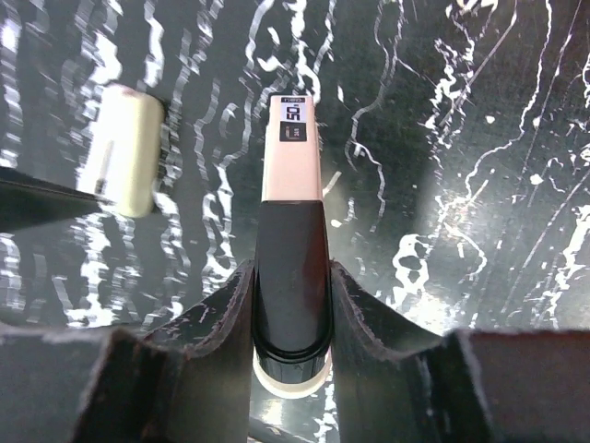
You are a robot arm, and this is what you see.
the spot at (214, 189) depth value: 308 millimetres
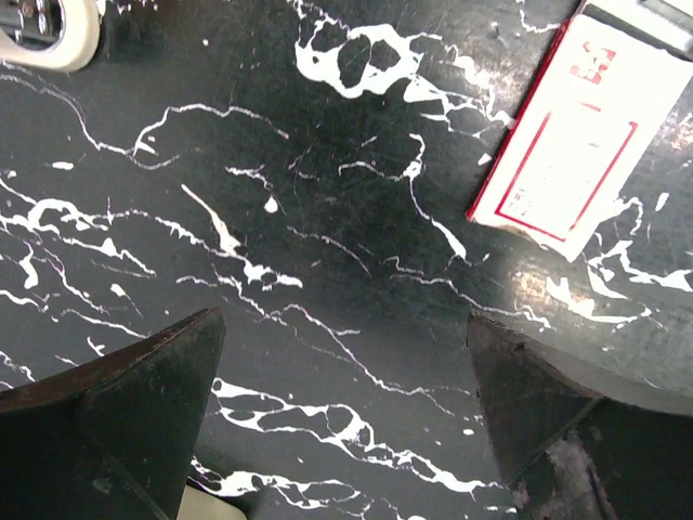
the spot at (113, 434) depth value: 80 millimetres
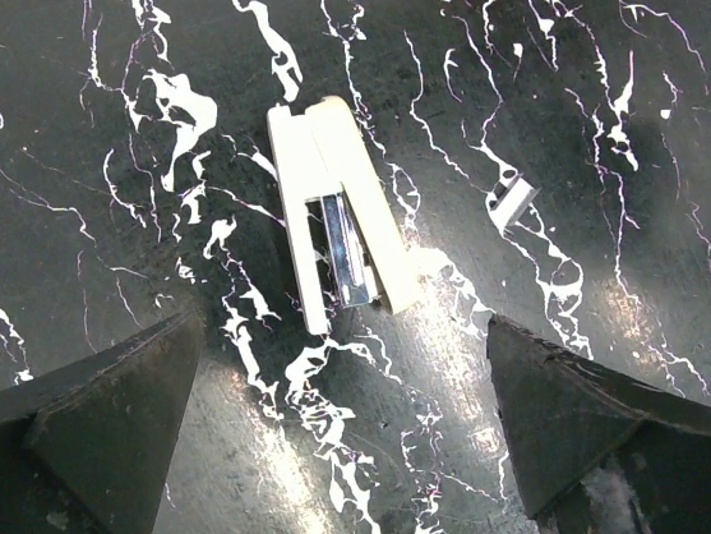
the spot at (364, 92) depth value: 251 millimetres
